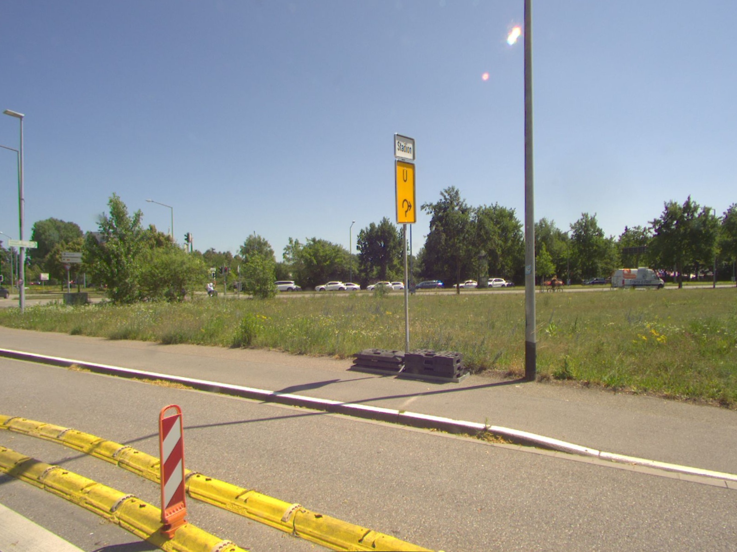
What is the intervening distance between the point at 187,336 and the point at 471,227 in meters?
37.1

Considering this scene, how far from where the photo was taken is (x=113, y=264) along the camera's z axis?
23893 mm

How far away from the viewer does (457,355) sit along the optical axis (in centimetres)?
664

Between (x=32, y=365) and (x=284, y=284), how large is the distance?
5139cm

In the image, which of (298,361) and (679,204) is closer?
(298,361)

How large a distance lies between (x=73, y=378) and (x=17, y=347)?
14.8 ft

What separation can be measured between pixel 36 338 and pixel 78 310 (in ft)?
25.3

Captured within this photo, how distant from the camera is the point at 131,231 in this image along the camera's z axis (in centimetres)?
2508

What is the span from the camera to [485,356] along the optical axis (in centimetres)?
713

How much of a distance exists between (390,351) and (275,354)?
2.81 metres

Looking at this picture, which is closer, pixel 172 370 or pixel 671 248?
pixel 172 370

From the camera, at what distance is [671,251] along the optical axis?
52.9m

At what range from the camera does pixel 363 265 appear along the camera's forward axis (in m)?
71.7

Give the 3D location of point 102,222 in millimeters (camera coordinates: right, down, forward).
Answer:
(-13898, -2663, 23988)

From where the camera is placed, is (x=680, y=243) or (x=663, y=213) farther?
(x=663, y=213)

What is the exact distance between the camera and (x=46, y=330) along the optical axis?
14.1 metres

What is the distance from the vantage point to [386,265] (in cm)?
7243

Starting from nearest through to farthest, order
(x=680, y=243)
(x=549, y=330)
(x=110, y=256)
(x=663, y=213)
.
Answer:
(x=549, y=330)
(x=110, y=256)
(x=680, y=243)
(x=663, y=213)

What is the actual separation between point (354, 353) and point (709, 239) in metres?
58.4

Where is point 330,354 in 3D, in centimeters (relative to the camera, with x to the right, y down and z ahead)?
(-72, 144, 861)

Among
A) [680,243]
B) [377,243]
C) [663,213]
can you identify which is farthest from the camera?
[377,243]

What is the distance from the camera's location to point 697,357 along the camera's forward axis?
6.73 m

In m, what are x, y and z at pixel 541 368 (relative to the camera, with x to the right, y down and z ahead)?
(2.61, 1.34, 6.75)
